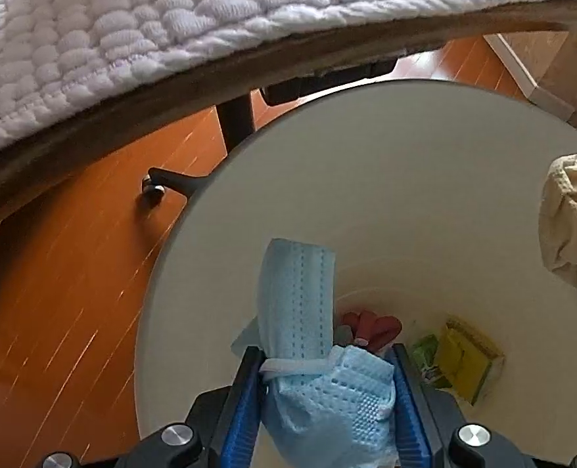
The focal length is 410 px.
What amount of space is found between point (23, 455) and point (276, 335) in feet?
3.115

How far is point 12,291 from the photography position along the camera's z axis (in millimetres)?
816

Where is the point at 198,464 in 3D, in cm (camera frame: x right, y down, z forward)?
(-1.9, 4.5, 7.0)

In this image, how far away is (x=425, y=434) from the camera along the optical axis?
74 mm

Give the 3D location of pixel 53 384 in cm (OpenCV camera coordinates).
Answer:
(-52.6, 31.8, 73.9)

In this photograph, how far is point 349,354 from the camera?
0.326ft

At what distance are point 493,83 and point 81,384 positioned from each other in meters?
1.394

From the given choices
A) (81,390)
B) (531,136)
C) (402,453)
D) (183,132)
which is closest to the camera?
(402,453)

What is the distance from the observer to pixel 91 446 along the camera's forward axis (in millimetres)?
697

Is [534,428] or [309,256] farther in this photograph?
[534,428]

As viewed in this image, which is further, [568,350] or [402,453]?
[568,350]

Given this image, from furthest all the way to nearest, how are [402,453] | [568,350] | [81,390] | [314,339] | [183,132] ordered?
[183,132], [81,390], [568,350], [314,339], [402,453]

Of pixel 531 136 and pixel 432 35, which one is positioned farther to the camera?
pixel 531 136

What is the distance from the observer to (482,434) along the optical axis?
69mm

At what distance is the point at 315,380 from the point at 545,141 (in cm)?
15.9

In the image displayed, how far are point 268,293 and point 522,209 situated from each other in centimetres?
14.8

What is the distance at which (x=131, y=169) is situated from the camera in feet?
3.072

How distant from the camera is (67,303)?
0.806 meters

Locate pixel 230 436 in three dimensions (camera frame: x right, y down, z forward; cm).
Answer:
(-1.3, 4.3, 7.8)

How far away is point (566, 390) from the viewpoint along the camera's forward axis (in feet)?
0.636

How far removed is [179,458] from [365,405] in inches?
1.78

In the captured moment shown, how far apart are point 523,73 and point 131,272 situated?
4.182 ft

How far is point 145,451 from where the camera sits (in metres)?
0.068
